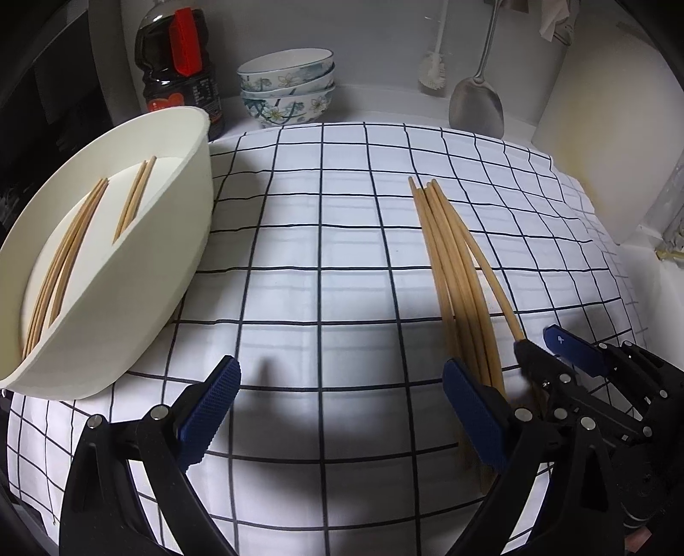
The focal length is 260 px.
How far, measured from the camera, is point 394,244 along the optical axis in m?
0.190

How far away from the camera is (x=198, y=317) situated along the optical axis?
150 mm

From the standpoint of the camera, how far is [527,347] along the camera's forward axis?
134 millimetres

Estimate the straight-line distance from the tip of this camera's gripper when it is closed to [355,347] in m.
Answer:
0.018

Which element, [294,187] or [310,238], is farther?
[294,187]

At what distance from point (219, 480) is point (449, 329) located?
161mm

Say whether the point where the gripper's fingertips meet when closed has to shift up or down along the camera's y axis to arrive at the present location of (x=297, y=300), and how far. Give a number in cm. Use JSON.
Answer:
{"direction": "up", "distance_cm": 2.6}

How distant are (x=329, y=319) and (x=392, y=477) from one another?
99mm

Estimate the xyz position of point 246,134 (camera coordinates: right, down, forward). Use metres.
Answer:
(-0.114, -0.181, 0.260)

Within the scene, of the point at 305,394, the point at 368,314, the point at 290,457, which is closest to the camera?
the point at 290,457

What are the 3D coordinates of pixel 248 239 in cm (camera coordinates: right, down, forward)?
(-7.0, -3.5, 18.5)

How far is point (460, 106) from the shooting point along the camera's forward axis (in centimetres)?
26.3

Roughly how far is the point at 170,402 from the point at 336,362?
10.3 centimetres

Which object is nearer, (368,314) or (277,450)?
(277,450)

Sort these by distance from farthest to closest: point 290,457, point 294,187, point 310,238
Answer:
point 294,187 > point 310,238 > point 290,457

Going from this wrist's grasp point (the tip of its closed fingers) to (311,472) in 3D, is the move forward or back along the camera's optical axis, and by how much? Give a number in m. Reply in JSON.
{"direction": "back", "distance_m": 0.023}

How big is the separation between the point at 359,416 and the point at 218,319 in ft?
0.333

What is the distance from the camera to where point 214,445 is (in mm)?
109

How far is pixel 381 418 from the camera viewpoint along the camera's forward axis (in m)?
0.125

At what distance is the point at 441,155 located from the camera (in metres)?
0.258

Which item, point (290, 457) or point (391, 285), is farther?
point (391, 285)

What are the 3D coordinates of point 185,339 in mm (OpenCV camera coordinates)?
(-98, 33, 141)

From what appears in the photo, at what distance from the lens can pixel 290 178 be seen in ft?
0.746

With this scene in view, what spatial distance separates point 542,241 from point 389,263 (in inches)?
6.81

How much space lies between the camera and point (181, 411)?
6.7 centimetres

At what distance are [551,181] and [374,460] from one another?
39.7 centimetres

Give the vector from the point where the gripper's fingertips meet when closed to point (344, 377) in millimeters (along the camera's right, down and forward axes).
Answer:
(2, 15, 7)
